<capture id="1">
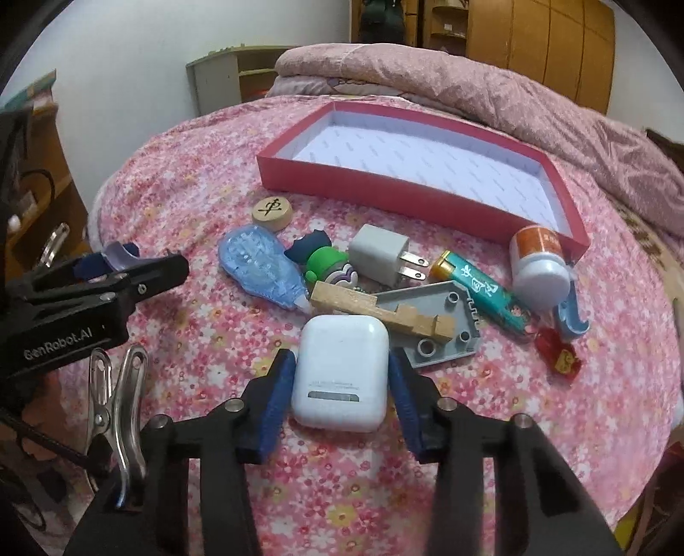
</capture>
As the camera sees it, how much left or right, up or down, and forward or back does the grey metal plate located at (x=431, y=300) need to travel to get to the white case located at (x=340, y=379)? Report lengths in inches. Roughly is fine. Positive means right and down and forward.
(-2, 1, -2)

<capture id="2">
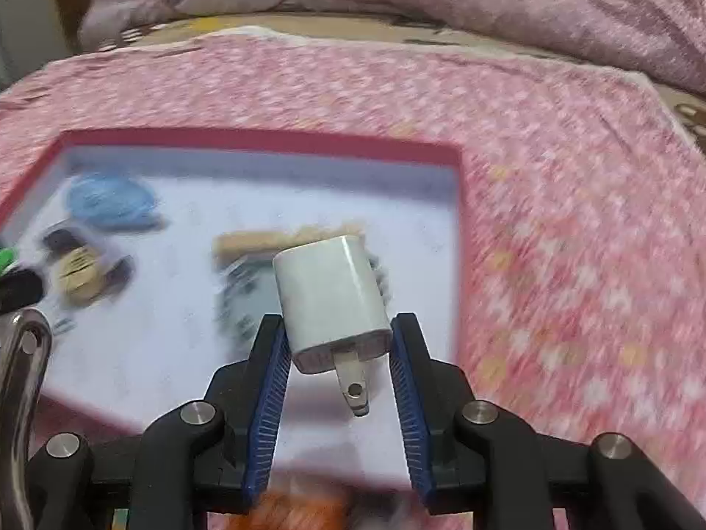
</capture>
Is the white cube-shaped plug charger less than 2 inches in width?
yep

